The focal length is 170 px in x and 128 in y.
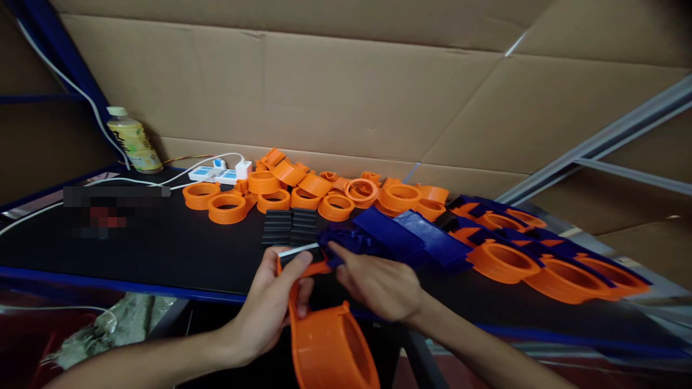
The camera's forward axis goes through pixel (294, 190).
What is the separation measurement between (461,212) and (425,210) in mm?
156

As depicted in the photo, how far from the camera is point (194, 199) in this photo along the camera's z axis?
38.3 cm

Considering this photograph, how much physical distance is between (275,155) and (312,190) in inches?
6.39

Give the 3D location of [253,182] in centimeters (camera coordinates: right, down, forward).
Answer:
(-9.4, -2.4, 40.0)

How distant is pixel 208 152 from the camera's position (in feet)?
1.646

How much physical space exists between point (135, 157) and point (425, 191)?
756 mm

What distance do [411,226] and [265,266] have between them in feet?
1.025

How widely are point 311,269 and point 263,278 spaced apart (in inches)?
2.42

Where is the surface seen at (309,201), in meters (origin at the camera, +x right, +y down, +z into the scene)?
(0.038, 0.035, 0.408)

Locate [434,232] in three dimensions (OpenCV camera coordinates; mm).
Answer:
(270, 106, 329)

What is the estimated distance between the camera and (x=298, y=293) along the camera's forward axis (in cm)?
20.7

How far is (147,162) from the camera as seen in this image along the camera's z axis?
1.508 feet

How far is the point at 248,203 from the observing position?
1.376 feet

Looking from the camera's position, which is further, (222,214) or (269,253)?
(222,214)

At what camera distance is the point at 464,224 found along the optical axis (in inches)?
14.58

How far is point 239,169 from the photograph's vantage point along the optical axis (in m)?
0.442

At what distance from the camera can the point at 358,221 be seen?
34.7 centimetres

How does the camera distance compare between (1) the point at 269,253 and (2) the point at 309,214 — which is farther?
(2) the point at 309,214

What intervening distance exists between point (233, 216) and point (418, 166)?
512 mm

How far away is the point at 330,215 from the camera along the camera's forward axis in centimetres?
40.2
